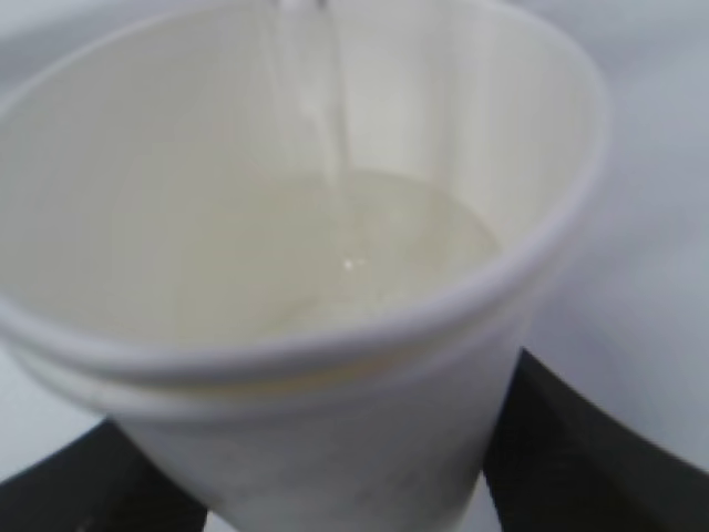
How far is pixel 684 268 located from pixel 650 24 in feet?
0.477

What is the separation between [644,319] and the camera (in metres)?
0.177

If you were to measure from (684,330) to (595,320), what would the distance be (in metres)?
0.026

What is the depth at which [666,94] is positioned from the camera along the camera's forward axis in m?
0.236

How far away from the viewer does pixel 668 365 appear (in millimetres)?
167

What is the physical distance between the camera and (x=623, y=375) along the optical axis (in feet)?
0.549

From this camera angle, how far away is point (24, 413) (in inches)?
7.89

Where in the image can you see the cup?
[300, 334]

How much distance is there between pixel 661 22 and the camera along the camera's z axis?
10.49 inches

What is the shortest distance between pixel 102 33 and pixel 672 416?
0.392 meters

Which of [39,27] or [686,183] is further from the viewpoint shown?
[39,27]

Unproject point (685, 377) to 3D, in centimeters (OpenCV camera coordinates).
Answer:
(9.8, 3.9, 16.3)

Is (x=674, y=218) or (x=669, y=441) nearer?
(x=669, y=441)

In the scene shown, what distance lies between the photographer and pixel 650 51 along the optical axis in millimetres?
255

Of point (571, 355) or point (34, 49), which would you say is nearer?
point (571, 355)

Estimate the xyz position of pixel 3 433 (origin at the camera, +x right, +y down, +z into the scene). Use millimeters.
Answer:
(-127, 68, 197)

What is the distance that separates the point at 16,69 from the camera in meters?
0.371
